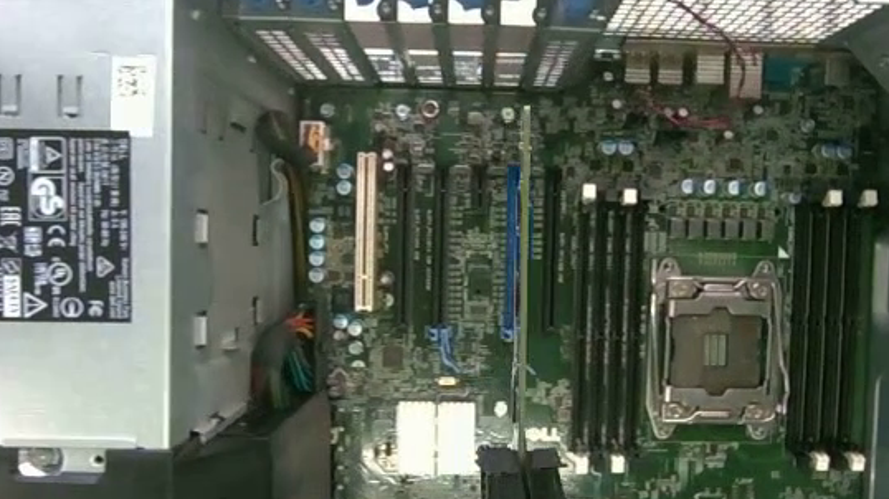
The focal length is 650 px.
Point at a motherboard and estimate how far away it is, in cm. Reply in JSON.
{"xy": [565, 271], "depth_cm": 36.7}
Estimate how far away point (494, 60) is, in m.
0.30
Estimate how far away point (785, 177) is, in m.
0.37
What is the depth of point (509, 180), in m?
0.36
